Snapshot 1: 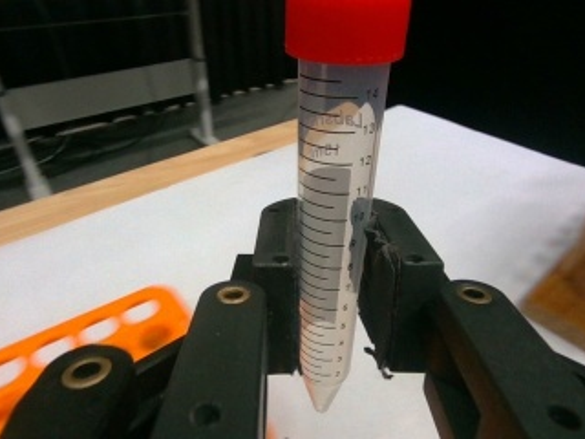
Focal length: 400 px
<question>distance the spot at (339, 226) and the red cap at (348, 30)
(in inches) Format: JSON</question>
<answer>{"estimate_in": 1.4}</answer>
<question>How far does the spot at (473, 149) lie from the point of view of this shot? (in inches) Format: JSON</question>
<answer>{"estimate_in": 19.9}</answer>
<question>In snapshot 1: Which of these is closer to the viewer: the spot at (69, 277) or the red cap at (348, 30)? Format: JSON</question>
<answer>{"estimate": "red cap at (348, 30)"}</answer>
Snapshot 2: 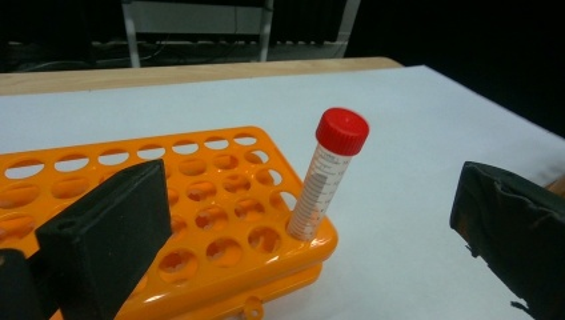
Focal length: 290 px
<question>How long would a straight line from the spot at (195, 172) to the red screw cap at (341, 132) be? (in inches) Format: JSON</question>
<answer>{"estimate_in": 4.5}</answer>
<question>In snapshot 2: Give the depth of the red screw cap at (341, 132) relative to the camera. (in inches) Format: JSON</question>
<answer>{"estimate_in": 4.5}</answer>
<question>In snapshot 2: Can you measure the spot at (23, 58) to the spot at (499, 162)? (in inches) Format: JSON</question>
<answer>{"estimate_in": 82.5}</answer>
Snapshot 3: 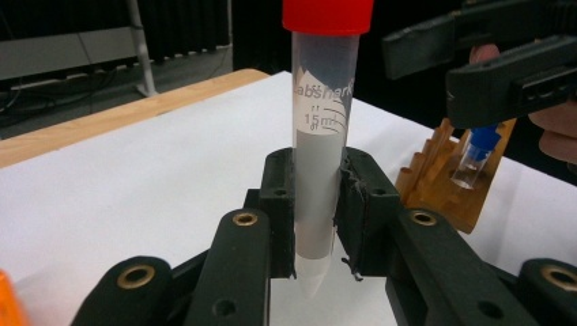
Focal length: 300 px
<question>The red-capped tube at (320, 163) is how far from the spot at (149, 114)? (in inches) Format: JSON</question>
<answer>{"estimate_in": 17.3}</answer>
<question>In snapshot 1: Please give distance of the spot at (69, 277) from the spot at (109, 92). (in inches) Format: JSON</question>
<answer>{"estimate_in": 59.1}</answer>
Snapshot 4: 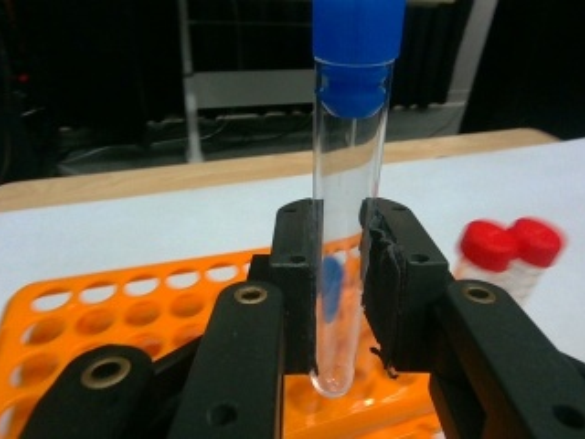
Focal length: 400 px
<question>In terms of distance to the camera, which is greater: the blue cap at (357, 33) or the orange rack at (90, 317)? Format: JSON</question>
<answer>{"estimate": "orange rack"}</answer>
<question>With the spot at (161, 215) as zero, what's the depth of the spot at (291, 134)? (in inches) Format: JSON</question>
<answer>{"estimate_in": 69.0}</answer>
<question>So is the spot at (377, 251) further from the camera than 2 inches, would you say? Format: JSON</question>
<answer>{"estimate": true}</answer>
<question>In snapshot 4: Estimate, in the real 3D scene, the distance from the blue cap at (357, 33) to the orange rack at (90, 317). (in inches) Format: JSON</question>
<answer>{"estimate_in": 8.1}</answer>
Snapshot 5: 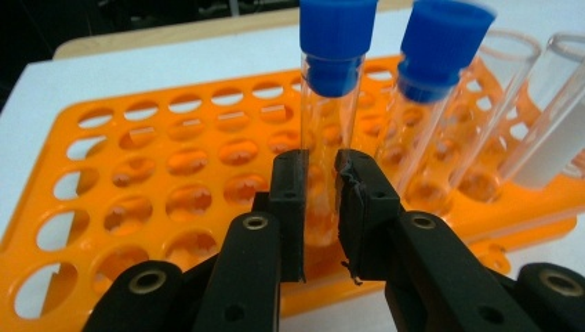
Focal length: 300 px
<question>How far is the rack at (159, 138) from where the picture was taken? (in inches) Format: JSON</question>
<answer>{"estimate_in": 5.6}</answer>
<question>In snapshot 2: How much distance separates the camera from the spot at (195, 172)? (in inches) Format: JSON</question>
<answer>{"estimate_in": 7.5}</answer>
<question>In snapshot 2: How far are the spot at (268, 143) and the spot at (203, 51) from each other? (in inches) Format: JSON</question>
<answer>{"estimate_in": 79.1}</answer>
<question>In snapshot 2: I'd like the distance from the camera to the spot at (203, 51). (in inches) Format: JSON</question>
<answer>{"estimate_in": 79.1}</answer>
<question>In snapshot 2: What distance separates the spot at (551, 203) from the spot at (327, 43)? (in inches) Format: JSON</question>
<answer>{"estimate_in": 108.3}</answer>
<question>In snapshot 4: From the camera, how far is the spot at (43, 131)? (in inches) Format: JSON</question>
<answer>{"estimate_in": 62.8}</answer>
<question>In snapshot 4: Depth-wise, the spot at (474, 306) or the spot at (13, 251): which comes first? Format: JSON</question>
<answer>{"estimate": "spot at (474, 306)"}</answer>
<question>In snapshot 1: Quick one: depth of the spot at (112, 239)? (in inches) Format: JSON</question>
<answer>{"estimate_in": 13.7}</answer>
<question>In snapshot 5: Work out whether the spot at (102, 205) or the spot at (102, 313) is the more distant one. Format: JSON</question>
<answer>{"estimate": "spot at (102, 205)"}</answer>
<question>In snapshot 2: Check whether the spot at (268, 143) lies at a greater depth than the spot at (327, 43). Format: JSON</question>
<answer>{"estimate": false}</answer>
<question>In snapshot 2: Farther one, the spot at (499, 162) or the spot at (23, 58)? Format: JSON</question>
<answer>{"estimate": "spot at (23, 58)"}</answer>
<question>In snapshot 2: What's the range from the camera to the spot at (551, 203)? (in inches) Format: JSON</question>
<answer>{"estimate_in": 2.4}</answer>
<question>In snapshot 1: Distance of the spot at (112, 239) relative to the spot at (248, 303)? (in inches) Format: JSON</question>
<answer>{"estimate_in": 12.6}</answer>
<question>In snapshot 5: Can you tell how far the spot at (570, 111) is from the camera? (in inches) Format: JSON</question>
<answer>{"estimate_in": 3.8}</answer>
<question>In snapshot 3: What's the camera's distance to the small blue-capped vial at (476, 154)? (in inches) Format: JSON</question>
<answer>{"estimate_in": 8.0}</answer>
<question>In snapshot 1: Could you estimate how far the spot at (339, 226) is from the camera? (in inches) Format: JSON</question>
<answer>{"estimate_in": 3.0}</answer>
